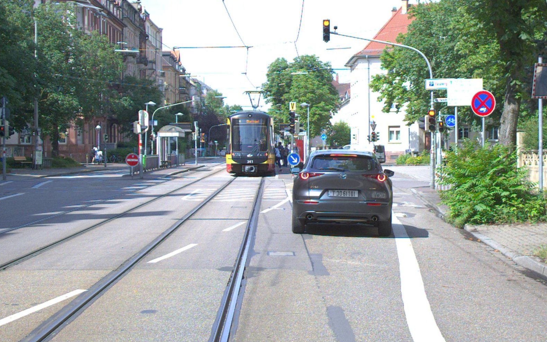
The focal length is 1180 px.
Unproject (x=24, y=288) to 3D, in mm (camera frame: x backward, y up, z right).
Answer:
(-12917, -1271, -2707)

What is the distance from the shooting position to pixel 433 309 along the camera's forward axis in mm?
11505

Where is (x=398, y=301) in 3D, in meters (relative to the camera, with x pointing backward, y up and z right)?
(-12.17, -1.33, 1.28)

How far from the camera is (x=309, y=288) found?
13067 mm

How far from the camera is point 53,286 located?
522 inches

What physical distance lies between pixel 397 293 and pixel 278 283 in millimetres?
1579

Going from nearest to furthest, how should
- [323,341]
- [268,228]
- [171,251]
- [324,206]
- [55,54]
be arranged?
[323,341] → [171,251] → [324,206] → [268,228] → [55,54]

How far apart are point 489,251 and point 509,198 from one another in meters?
5.92

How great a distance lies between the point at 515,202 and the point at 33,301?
14.7 meters

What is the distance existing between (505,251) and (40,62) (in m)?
57.7

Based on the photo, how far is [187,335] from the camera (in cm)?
979

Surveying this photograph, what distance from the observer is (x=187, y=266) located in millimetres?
15296

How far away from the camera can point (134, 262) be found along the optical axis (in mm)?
15861

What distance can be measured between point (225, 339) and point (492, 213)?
50.5 feet

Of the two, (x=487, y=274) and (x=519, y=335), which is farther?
(x=487, y=274)

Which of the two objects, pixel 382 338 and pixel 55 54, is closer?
pixel 382 338

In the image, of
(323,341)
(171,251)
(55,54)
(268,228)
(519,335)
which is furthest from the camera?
(55,54)

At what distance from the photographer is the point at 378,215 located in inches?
806

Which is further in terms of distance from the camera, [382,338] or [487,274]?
[487,274]

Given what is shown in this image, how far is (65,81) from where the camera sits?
78.3 m

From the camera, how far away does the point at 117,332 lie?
32.2 feet

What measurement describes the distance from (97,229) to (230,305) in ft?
37.0

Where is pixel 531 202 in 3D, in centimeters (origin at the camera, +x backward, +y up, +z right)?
(-2453, -65, 536)
